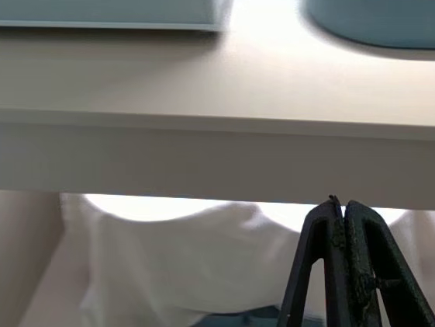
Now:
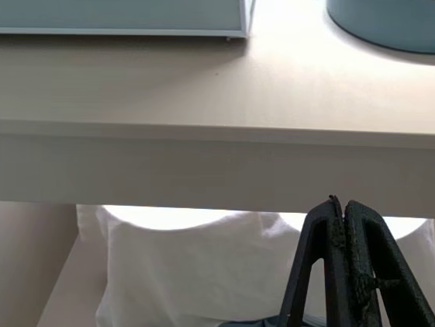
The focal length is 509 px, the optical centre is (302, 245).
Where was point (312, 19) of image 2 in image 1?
[287, 14]
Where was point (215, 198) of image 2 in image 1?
[189, 186]
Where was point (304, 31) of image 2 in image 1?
[279, 26]
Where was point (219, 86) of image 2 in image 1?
[192, 77]
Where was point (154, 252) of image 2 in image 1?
[138, 243]
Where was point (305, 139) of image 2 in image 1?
[273, 128]
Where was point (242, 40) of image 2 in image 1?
[218, 33]
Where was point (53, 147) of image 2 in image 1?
[30, 135]
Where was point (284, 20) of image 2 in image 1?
[260, 15]
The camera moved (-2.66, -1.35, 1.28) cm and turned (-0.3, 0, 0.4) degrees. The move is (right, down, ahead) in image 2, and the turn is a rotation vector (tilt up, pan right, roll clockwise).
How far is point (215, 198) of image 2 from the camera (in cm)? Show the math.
In image 1: (189, 186)
Lens distortion: small
Corrected for the turn = (189, 186) rotated by (0.3, 0, -0.4) degrees = (189, 184)
Parallax in x = 189 - 215 = -26 px
Pixels from centre = 189 - 302 = -113 px
Depth = (focal length * move right - pixels from centre * move ahead) / parallax = (509 * (-2.66) - (-113) * 1.28) / (-26) = (-1353.94 - (-144.64)) / (-26) = -1209.3 / (-26) = 46.5 cm
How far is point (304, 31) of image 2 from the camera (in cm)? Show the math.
In image 1: (279, 26)
Lens distortion: small
Corrected for the turn = (279, 26) rotated by (0.3, 0, -0.4) degrees = (277, 23)
Parallax in x = 277 - 304 = -27 px
Pixels from centre = 277 - 302 = -25 px
Depth = (focal length * move right - pixels from centre * move ahead) / parallax = (509 * (-2.66) - (-25) * 1.28) / (-27) = (-1353.94 - (-32)) / (-27) = -1321.94 / (-27) = 49.0 cm
